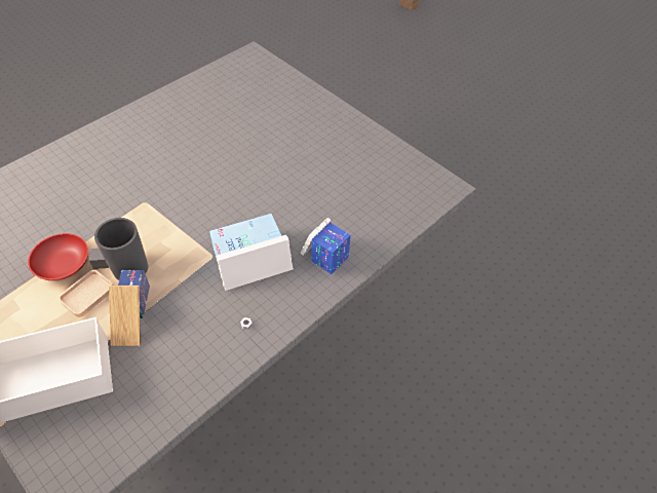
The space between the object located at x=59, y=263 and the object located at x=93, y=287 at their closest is 1.4 centimetres.
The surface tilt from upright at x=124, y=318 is 46 deg.
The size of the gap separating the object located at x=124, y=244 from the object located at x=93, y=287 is 1.4 centimetres.
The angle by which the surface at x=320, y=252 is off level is 89 deg.
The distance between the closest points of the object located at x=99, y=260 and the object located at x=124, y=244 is 0.7 centimetres.
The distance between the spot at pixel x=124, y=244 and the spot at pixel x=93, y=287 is 14.4 centimetres.
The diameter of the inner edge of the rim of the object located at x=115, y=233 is 7.1 centimetres.
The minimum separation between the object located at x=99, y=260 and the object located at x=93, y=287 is 1.1 centimetres.
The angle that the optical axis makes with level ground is 52 deg.
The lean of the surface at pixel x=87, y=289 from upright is 90 deg.
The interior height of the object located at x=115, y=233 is 11.0 centimetres.
